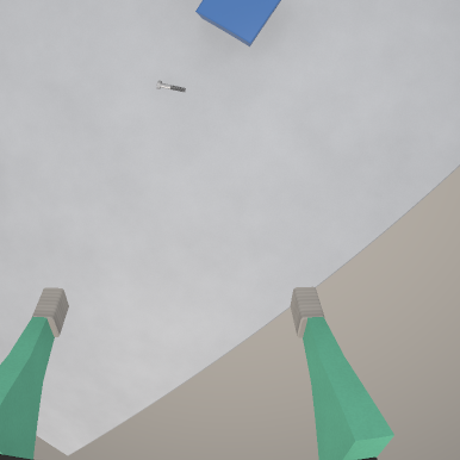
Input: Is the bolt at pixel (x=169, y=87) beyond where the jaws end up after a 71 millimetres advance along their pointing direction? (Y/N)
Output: Y
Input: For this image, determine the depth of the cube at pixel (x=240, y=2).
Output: 172 millimetres
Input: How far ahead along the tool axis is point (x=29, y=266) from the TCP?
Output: 118 millimetres
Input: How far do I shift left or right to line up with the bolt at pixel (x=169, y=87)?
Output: left by 9 millimetres
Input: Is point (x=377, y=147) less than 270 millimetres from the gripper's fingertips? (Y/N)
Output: Y
